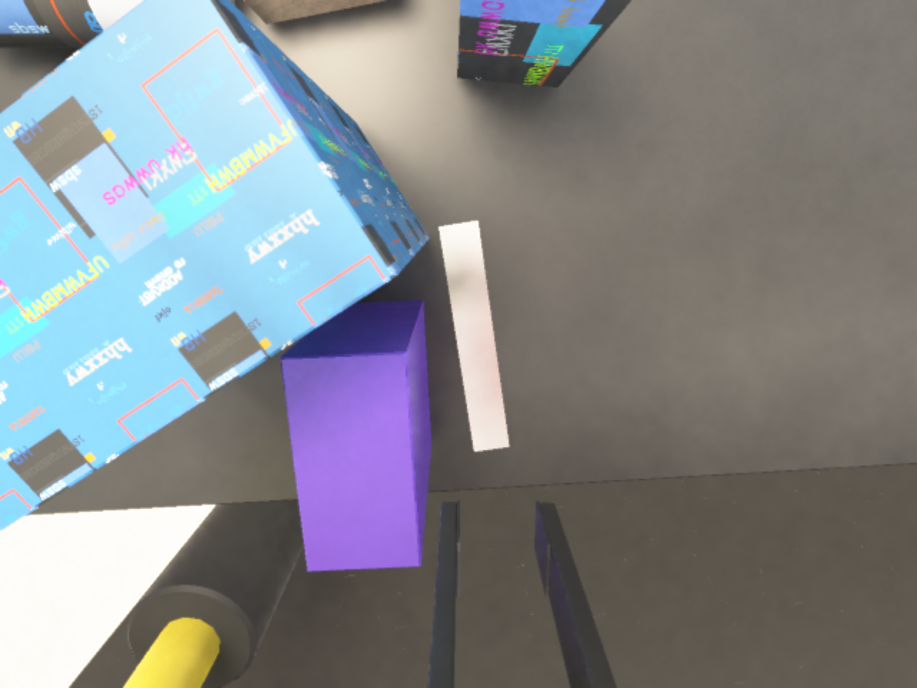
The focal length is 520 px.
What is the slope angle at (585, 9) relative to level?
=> 90°
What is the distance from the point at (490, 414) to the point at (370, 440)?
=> 14.2 centimetres
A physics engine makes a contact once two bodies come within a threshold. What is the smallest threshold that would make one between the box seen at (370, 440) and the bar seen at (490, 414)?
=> 1.7 centimetres
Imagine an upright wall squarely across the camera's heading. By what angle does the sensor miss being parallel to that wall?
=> 76°
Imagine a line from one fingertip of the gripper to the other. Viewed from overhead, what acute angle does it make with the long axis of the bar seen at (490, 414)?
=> 81°
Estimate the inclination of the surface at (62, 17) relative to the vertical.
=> 46°
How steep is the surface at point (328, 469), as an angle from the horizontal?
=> 0°
